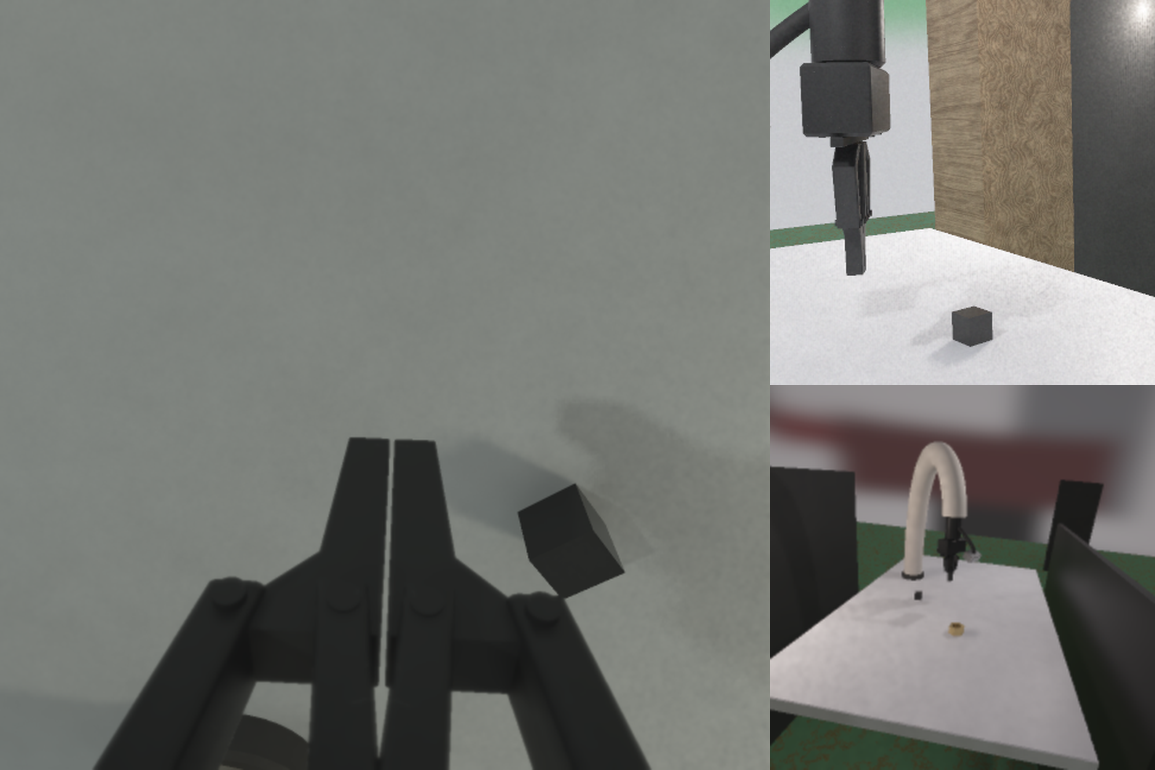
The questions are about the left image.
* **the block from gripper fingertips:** 104 millimeters
